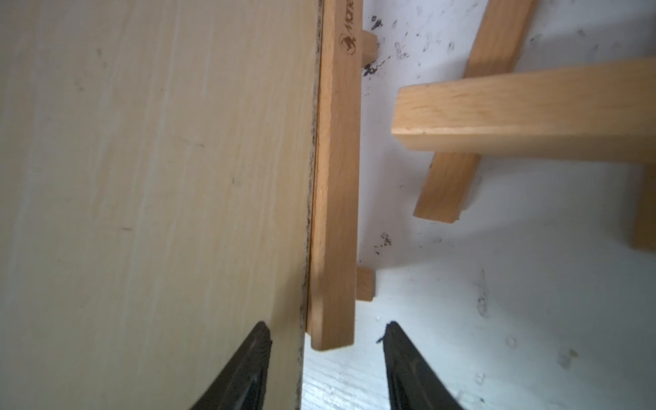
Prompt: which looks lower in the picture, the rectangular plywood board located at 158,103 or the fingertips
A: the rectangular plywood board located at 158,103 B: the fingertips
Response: B

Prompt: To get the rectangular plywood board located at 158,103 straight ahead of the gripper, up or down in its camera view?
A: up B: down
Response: A

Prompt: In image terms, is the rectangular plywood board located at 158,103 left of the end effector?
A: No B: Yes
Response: B

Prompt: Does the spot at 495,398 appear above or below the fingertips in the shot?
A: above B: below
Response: B

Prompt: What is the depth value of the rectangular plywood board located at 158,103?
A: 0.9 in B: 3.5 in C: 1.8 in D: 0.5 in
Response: B

